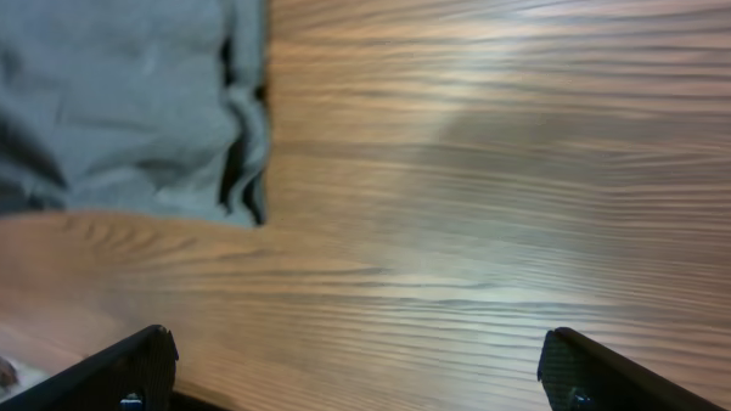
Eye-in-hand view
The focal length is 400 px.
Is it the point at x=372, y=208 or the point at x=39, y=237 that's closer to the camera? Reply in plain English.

The point at x=372, y=208 sits closer.

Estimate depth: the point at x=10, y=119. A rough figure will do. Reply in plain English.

It's about 40 cm away.

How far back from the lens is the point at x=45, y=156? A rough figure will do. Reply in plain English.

Maybe 40 cm.

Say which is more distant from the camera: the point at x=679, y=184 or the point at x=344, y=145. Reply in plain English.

I think the point at x=344, y=145.

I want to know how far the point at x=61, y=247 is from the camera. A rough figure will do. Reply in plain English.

The point at x=61, y=247 sits about 45 cm away.

